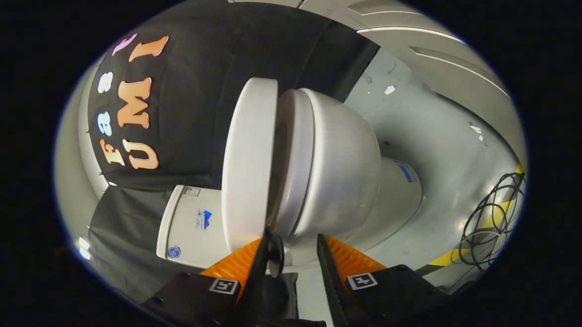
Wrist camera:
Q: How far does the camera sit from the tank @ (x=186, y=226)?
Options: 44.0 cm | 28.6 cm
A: 44.0 cm
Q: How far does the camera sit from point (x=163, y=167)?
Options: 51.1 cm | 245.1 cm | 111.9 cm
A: 111.9 cm
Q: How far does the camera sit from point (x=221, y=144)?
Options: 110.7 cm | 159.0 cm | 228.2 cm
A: 110.7 cm
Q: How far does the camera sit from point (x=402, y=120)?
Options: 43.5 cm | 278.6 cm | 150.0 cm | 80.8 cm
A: 43.5 cm
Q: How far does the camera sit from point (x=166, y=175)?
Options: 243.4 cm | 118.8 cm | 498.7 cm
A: 118.8 cm
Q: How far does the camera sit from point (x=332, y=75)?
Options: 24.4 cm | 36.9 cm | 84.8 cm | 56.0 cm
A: 84.8 cm
